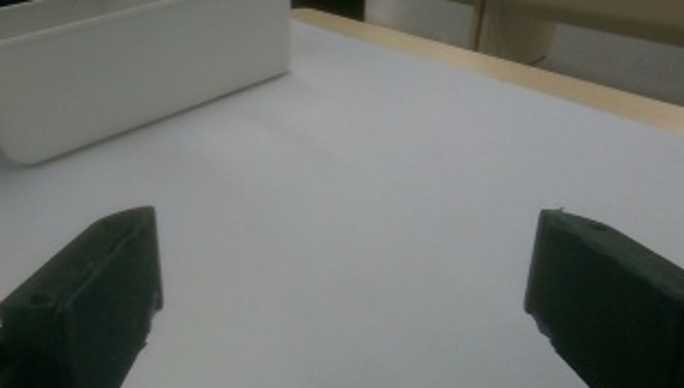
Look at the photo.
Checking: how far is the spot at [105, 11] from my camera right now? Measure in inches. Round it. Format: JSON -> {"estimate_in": 16}
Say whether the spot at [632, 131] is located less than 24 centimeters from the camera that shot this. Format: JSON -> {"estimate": false}
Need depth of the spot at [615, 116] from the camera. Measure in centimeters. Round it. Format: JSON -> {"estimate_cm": 39}
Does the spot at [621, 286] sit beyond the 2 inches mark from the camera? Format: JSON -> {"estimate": true}
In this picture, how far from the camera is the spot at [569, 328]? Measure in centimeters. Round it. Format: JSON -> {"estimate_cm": 9}
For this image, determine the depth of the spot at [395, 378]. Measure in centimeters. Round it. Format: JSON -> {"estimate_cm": 21}
